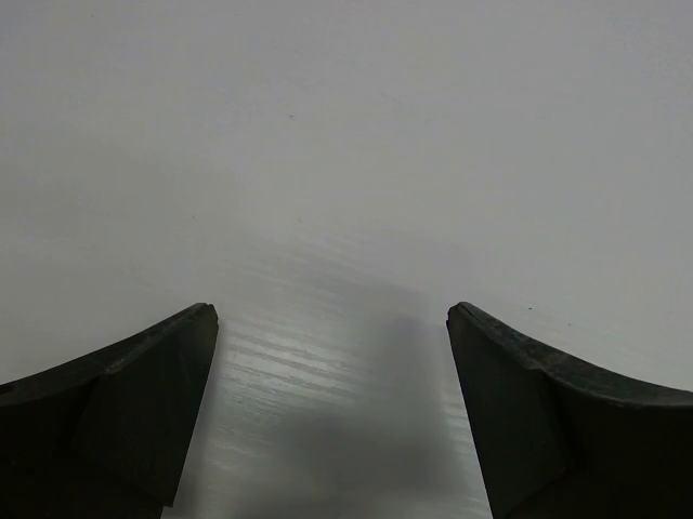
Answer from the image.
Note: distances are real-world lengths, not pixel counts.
range the spot at pixel [379, 264] to the spot at pixel [439, 391] ... 54 mm
the spot at pixel [203, 210] depth estimate ... 171 mm
farther of the spot at pixel [515, 27] and the spot at pixel [242, 262] ... the spot at pixel [515, 27]
the spot at pixel [402, 102] or the spot at pixel [439, 391] farther away ... the spot at pixel [402, 102]
distance camera to the spot at pixel [169, 273] ... 161 mm
distance from camera to the spot at pixel [379, 264] ... 170 mm
